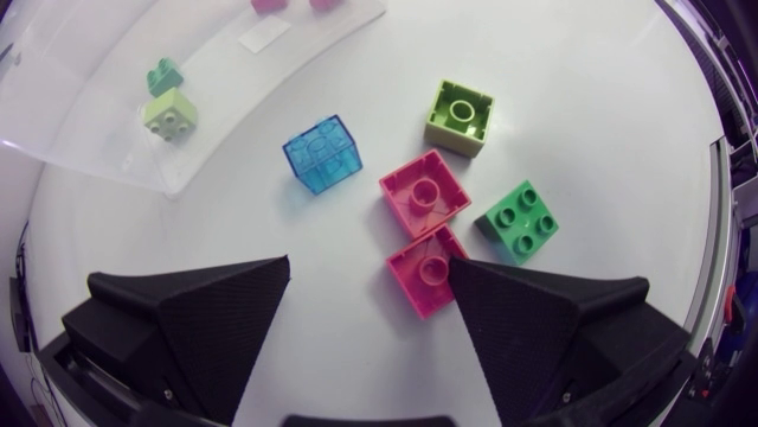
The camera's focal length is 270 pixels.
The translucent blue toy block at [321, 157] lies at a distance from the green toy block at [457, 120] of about 7.1 cm.
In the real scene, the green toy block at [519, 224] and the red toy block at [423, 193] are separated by 5.0 cm, point to point.
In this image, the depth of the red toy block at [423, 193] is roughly 12.6 cm.
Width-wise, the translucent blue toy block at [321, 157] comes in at 3.1 cm.
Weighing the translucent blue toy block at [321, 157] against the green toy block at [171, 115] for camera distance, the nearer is the translucent blue toy block.
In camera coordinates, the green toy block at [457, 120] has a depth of 12.9 cm.
